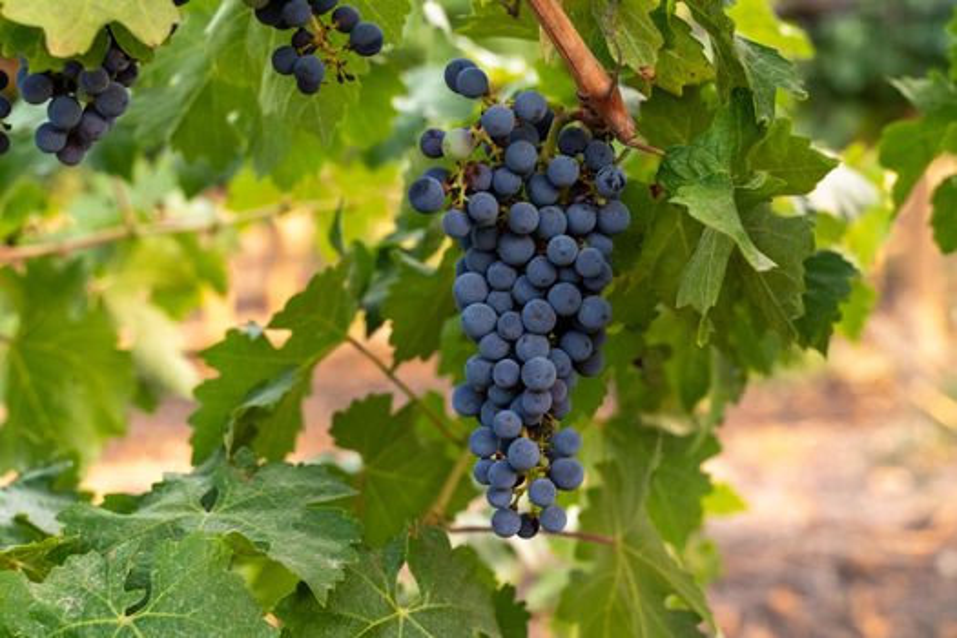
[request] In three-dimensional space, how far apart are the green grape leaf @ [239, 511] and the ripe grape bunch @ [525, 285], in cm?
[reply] That's roughly 15 cm.
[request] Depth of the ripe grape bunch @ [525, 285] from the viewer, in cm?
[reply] 74 cm.
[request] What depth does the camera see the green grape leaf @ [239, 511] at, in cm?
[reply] 77 cm.
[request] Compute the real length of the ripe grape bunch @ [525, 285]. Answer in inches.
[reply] It comes to about 7 in.
